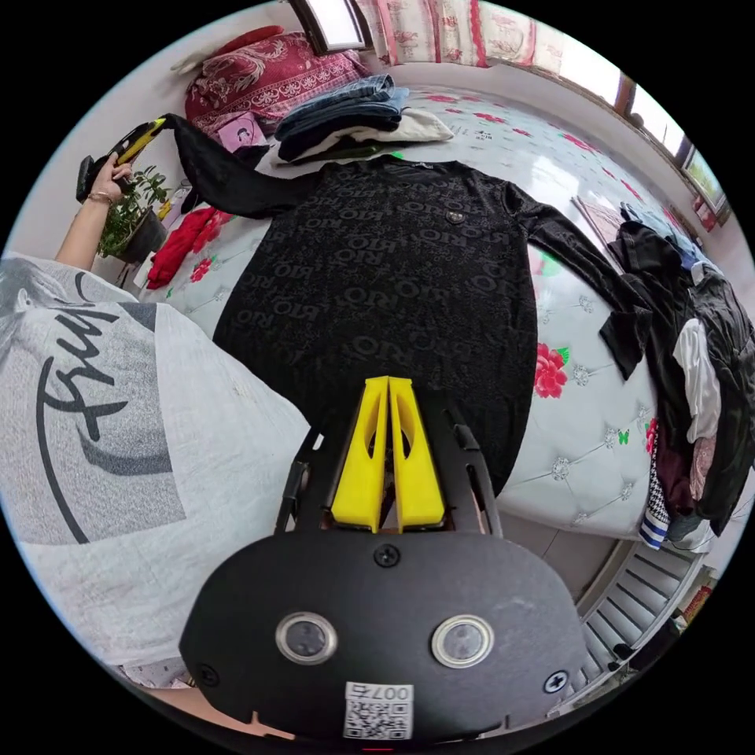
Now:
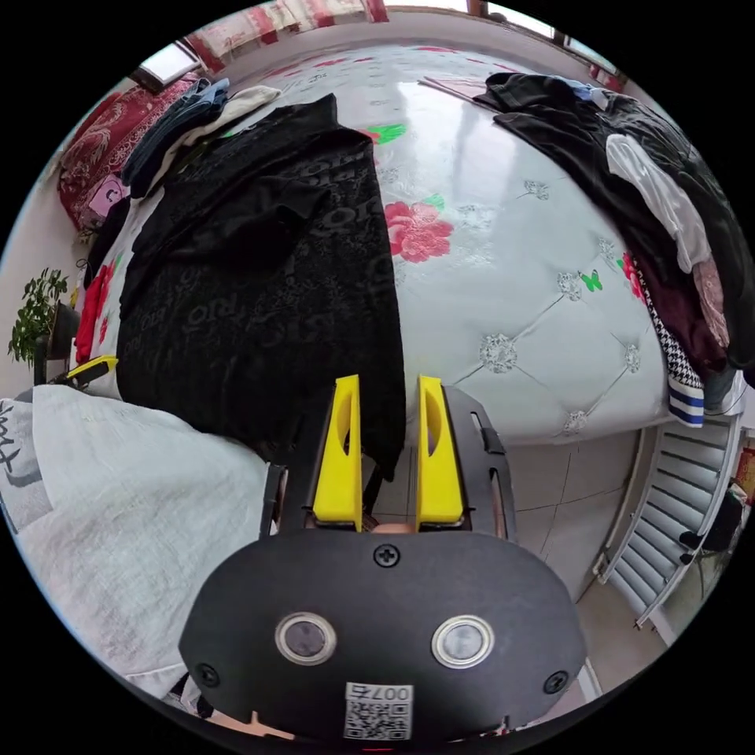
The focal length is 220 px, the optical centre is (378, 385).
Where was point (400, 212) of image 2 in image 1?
[543, 353]
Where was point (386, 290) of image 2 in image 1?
[522, 410]
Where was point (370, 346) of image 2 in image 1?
[501, 441]
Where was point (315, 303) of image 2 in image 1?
[477, 397]
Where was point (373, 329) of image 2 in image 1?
[507, 432]
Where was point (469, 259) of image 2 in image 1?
[567, 405]
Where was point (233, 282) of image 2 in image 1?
[411, 338]
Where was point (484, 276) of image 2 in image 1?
[571, 420]
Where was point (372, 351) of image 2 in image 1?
[501, 445]
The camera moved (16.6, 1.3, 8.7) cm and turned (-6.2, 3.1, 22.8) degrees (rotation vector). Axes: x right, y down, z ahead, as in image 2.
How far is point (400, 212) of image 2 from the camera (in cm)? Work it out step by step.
Same point in image 1: (543, 353)
Lens distortion: too large to triangulate
Depth by eye ≈ 18.8 cm
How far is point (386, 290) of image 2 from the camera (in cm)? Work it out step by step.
Same point in image 1: (522, 410)
Lens distortion: too large to triangulate
Depth by eye ≈ 18.1 cm
